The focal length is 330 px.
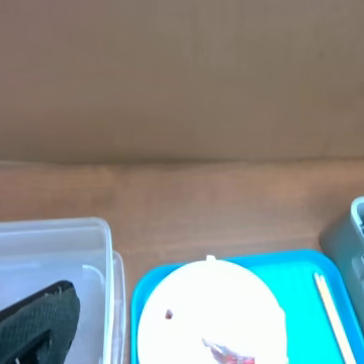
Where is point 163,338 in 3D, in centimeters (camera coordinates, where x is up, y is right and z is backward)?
(-19.8, -2.2, -42.4)

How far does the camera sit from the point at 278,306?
431mm

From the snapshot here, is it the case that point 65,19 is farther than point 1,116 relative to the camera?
No

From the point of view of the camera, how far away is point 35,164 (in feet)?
1.911

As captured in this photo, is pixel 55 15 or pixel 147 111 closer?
pixel 55 15

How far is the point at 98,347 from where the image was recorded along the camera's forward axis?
0.419 m

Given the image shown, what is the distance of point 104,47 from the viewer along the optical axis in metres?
0.404

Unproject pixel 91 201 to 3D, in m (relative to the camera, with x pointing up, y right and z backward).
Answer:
(-0.031, -0.138, -0.545)

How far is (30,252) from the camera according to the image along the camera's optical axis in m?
0.461

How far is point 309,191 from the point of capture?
565mm

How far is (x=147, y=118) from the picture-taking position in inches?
19.84

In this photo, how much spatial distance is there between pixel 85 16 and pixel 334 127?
1.322 feet

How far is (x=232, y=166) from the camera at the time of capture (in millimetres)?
592

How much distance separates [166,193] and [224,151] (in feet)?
0.410

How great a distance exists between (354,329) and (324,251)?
0.403ft

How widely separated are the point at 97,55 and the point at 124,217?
9.36 inches

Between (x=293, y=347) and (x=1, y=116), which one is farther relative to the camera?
(x=1, y=116)
